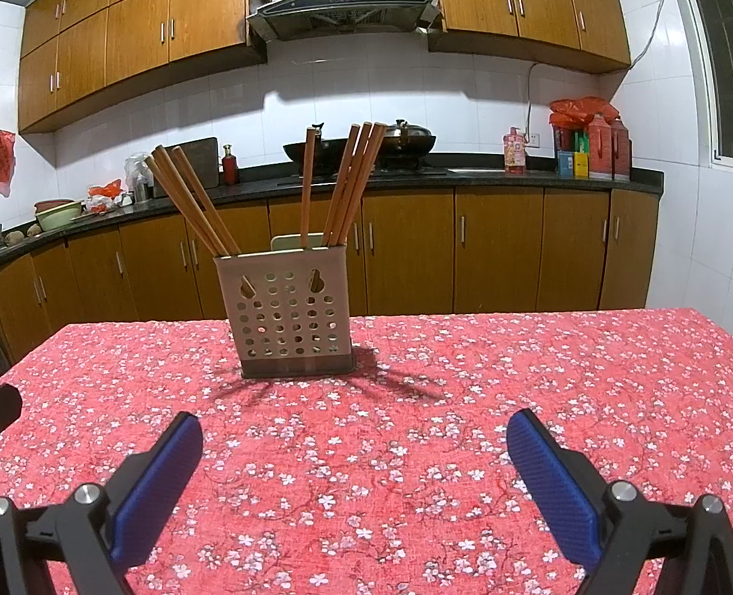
**Question:** What distance is the spot at pixel (493, 80) from the camera at in m? Return JSON.
**Answer:** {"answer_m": 1.78}

**Question:** distance camera the spot at pixel (318, 107)
(in m) Return JSON.
**Answer:** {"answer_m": 1.83}

**Question:** Need to know the nearer one: the spot at pixel (335, 474) or the spot at pixel (167, 209). Return JSON.
**Answer:** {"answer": "spot at pixel (335, 474)"}

**Question:** Of the spot at pixel (66, 371) and the spot at pixel (505, 453), which is a longer way from the camera? Return JSON.
**Answer:** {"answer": "spot at pixel (66, 371)"}

